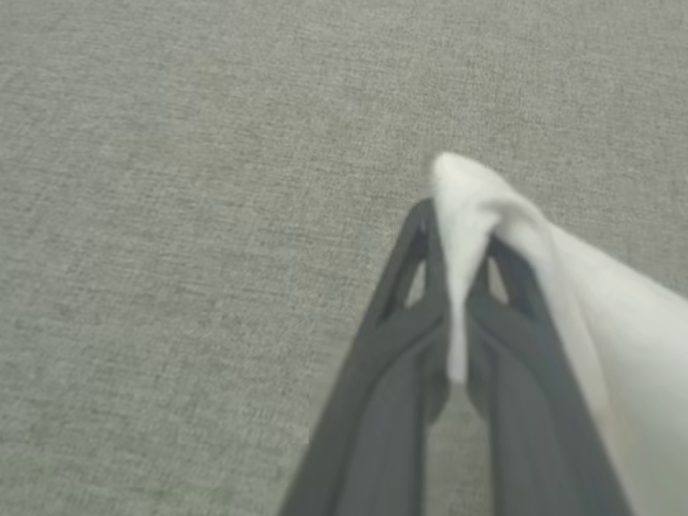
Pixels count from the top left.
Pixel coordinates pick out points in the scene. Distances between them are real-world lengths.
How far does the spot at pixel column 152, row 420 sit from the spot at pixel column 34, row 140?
Just about 10.3 cm.
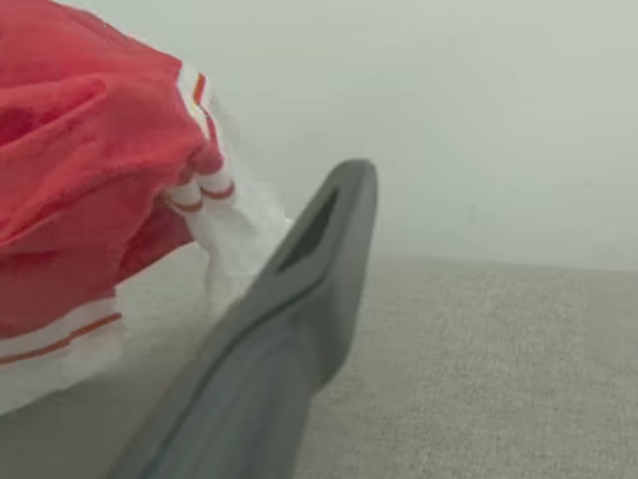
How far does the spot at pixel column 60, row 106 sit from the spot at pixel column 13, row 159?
Just about 1.7 cm.
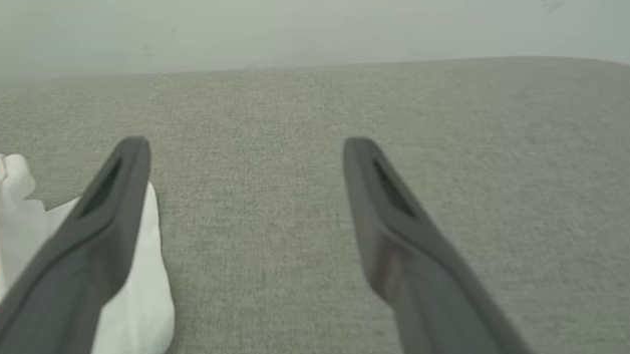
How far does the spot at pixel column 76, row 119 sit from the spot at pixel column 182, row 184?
Just about 11.9 cm.
